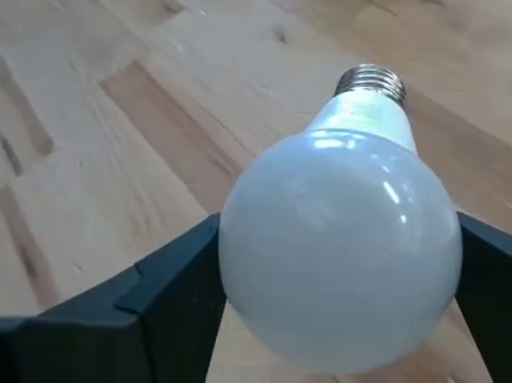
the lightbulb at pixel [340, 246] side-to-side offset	0.3 centimetres left
